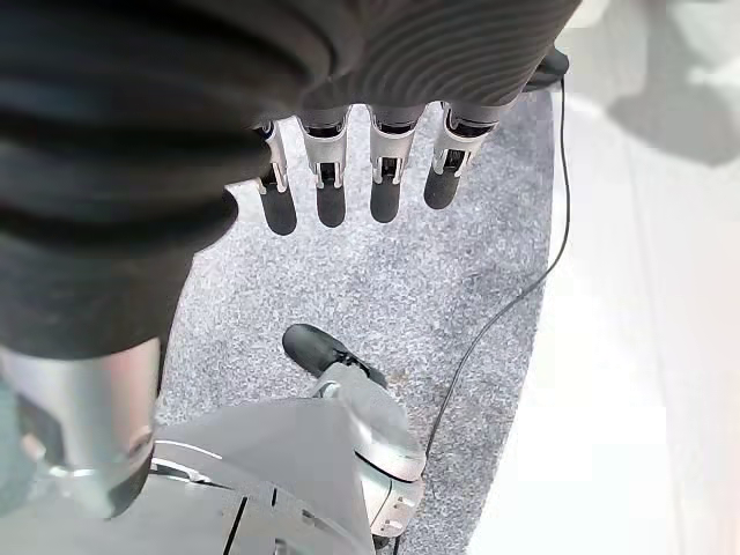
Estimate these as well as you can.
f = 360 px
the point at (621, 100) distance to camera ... 0.816 m
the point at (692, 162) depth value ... 0.761 m
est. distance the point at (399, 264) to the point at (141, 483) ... 0.625 m
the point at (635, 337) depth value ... 0.653 m
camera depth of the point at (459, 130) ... 0.128 m
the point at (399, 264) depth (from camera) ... 0.688 m
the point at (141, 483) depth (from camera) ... 0.087 m
